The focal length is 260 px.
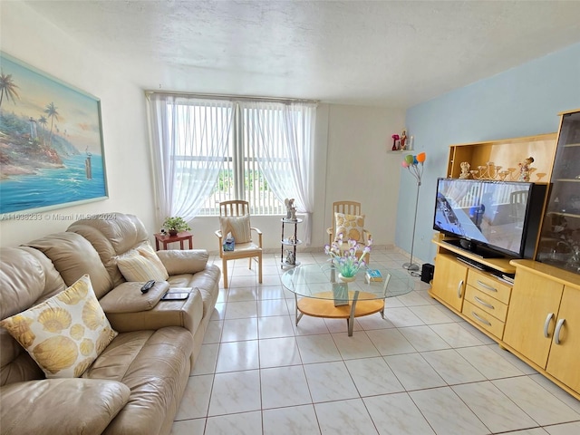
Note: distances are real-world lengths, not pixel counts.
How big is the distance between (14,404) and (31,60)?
2.06 meters

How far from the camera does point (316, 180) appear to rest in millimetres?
4344

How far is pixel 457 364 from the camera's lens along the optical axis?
6.59ft

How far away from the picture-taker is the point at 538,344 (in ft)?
6.19

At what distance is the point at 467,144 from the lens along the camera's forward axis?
9.18ft

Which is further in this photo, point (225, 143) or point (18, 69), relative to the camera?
point (225, 143)

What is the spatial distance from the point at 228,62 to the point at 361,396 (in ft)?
10.0

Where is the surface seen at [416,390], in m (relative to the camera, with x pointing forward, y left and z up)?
(1.77, -0.86, -1.17)

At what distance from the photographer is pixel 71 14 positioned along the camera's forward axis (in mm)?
1852

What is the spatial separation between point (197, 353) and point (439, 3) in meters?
2.90

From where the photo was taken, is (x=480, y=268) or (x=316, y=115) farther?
(x=316, y=115)

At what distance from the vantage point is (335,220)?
396 centimetres

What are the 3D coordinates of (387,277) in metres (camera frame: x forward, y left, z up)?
(2.62, -0.98, -0.60)

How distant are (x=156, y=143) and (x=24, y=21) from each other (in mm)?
2068

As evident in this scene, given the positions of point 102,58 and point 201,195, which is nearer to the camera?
point 102,58

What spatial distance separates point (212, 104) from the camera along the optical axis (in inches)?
152

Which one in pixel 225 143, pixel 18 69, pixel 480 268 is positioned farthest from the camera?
pixel 225 143

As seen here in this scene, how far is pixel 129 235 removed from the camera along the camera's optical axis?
2311 millimetres

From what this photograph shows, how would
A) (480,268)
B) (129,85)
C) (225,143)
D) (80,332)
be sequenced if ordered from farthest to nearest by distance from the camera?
(225,143), (129,85), (480,268), (80,332)

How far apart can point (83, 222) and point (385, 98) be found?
12.7ft

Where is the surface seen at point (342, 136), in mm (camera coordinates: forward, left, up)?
(4309, -860, 1339)

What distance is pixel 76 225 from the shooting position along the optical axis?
2.00 metres

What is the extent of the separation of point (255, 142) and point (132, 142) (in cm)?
165
